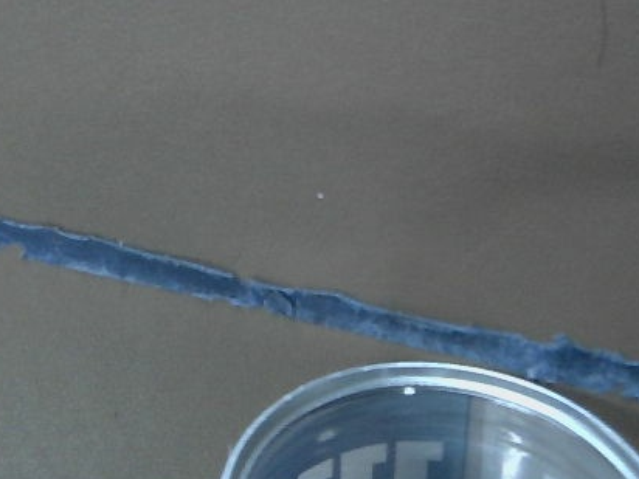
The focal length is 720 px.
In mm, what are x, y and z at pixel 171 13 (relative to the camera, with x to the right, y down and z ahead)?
(-30, -46, 145)

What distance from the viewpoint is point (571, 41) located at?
127mm

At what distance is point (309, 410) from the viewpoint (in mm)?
149

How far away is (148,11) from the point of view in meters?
0.147

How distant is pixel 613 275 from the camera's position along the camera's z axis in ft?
0.461

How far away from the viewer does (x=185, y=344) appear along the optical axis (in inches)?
6.84

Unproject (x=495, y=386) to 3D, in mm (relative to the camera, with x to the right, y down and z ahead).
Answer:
(36, 30, 149)

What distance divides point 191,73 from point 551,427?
0.336 feet

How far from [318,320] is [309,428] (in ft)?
0.079

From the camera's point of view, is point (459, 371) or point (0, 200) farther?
point (0, 200)

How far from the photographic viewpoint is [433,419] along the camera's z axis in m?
0.152

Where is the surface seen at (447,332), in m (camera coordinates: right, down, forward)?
(0.027, 0.020, 0.154)

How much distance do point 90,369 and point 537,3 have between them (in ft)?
0.441

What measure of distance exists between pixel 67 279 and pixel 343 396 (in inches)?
2.90

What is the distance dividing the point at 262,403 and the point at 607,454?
3.04 inches

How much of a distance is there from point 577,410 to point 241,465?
0.067 m

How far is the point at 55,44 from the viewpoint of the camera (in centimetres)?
15.4

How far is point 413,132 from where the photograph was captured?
0.141 m

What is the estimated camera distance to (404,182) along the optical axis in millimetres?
145

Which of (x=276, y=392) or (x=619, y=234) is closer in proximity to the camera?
(x=619, y=234)

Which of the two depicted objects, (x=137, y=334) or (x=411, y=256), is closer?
(x=411, y=256)
